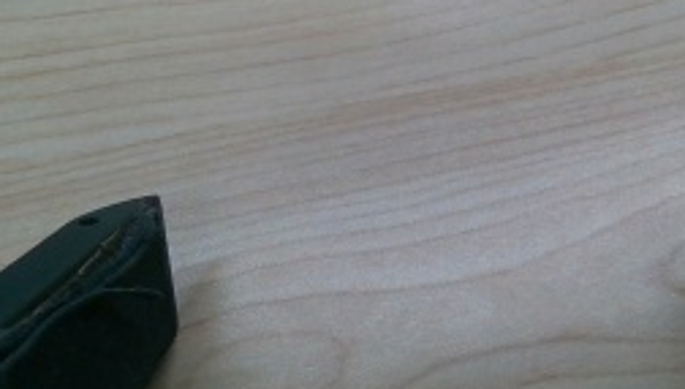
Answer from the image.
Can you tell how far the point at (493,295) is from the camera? 0.094 meters
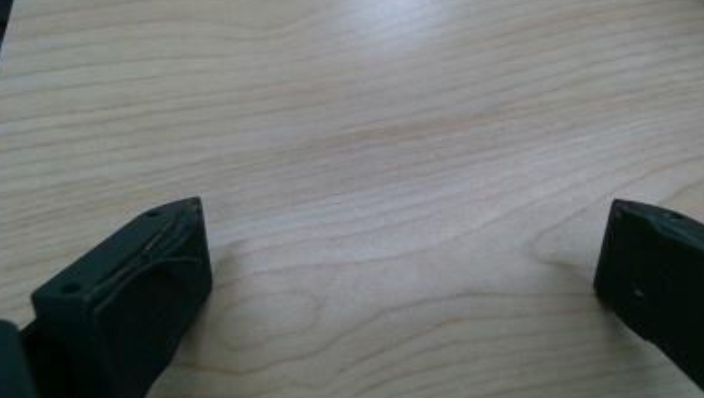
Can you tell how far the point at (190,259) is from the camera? 0.075 meters
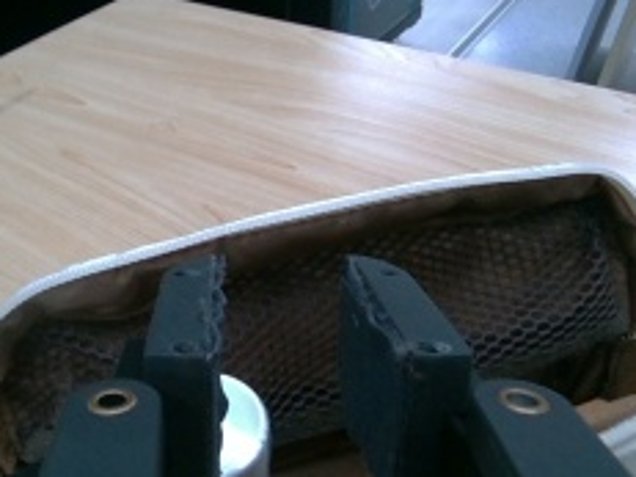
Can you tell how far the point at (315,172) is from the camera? 0.362 meters
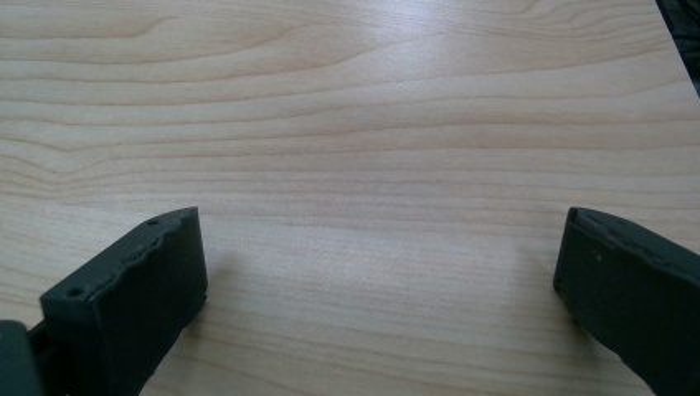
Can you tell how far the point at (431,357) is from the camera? 0.088 meters
